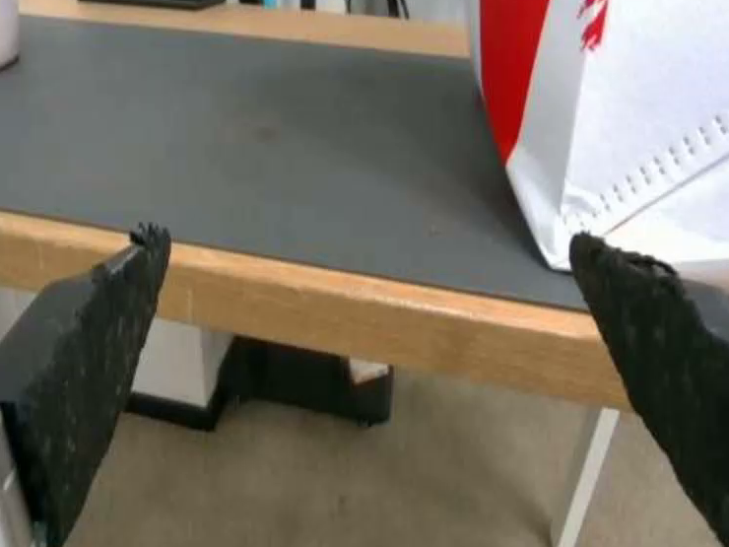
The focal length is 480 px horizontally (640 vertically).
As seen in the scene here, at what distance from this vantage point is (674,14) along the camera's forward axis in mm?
179

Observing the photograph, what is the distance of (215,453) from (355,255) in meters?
1.04

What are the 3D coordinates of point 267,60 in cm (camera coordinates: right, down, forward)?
(-10.3, -16.9, 49.6)

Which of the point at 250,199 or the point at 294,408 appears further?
the point at 294,408

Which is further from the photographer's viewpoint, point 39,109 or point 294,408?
point 294,408

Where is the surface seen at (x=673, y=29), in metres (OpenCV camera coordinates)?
(0.113, -0.067, 0.180)

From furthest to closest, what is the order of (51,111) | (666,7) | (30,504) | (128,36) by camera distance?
(128,36) > (51,111) > (666,7) > (30,504)

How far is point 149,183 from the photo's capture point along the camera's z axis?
27.1 centimetres

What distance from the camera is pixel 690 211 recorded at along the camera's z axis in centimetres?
20.2

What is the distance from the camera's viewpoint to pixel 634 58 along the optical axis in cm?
18.6

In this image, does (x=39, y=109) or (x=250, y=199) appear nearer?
(x=250, y=199)

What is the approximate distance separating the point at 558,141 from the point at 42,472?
0.20 m

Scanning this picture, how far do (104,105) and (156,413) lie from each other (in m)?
0.97

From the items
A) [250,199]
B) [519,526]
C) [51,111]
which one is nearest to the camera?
[250,199]

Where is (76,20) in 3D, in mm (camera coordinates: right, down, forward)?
(-371, -244, 582)

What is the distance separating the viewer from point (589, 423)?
3.148ft

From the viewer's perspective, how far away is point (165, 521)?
1.01 meters

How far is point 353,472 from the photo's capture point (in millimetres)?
1157

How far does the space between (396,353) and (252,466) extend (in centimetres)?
100.9

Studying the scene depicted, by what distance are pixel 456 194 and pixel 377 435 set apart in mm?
1023

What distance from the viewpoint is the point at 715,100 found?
186 mm

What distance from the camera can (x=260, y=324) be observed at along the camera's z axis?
0.23m

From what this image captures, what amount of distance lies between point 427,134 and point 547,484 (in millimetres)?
1032
